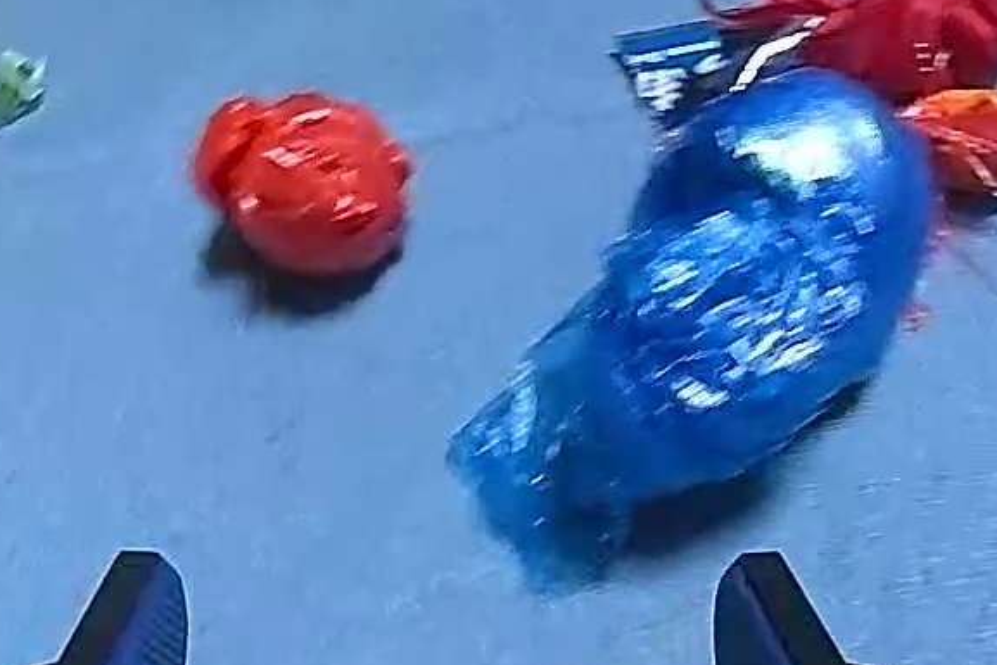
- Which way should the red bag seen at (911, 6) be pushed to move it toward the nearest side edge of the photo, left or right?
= right
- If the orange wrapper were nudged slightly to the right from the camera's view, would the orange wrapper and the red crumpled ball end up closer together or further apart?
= further apart
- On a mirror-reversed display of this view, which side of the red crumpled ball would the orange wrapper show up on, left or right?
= left
